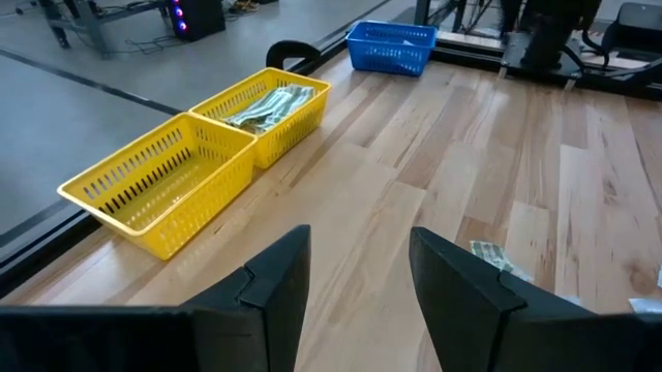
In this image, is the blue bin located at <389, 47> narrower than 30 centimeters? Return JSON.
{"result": true}
